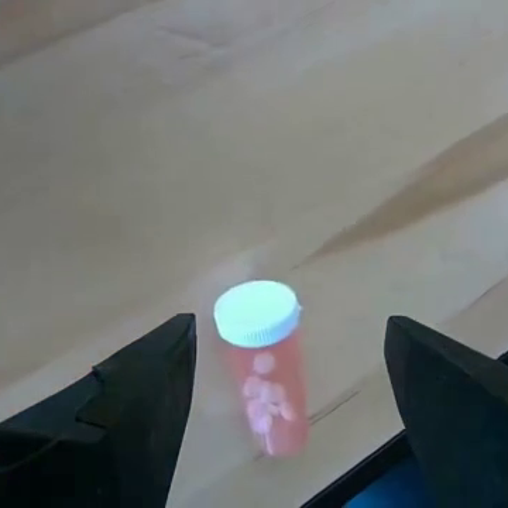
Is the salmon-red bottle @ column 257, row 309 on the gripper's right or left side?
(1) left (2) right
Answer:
1
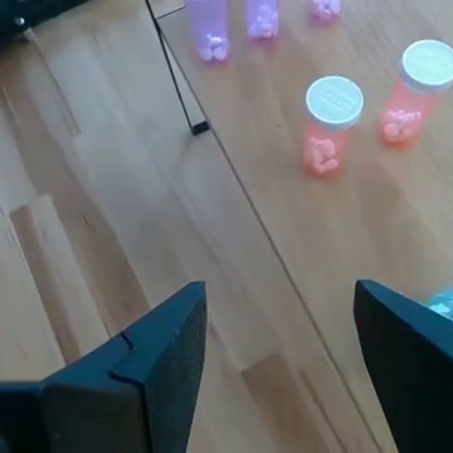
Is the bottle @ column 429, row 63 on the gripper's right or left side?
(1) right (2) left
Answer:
1
